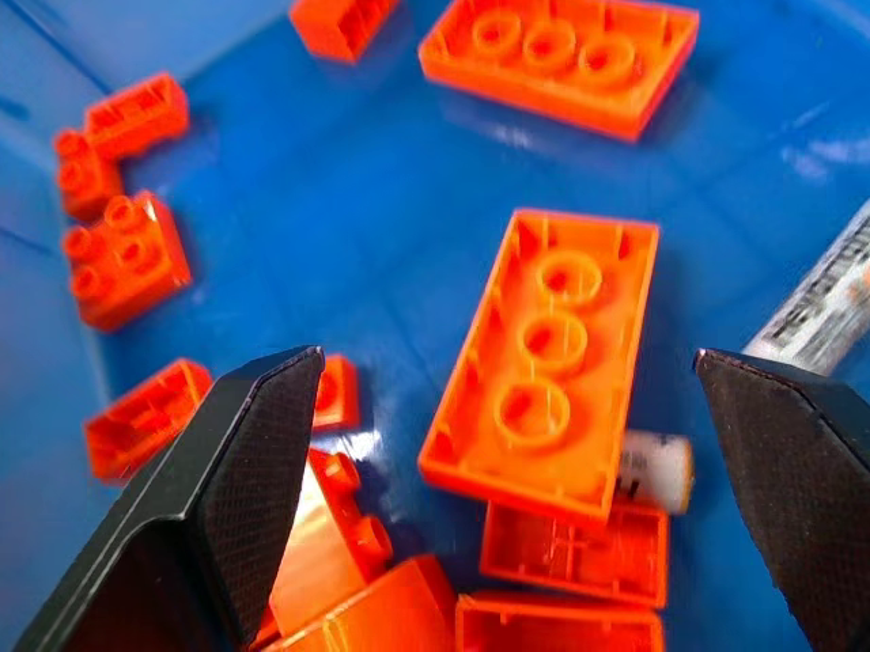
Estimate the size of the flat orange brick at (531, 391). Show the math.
True size ≈ 6.3 cm
Edge pixels: (510, 507), (564, 214)
Size in pixels = √((564 − 510)² + (507 − 214)²) = 298 px
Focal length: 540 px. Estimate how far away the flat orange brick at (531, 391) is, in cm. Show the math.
Depth = focal length × true size ÷ size in pixels = 540 × 6.3 ÷ 298 = 11.4 cm
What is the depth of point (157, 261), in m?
0.156
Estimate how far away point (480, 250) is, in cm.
14.1
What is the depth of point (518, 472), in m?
0.102
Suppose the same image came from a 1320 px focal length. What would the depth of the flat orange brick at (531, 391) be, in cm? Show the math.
Depth = focal length × true size ÷ size in pixels = 1320 × 6.3 ÷ 298 = 27.9 cm
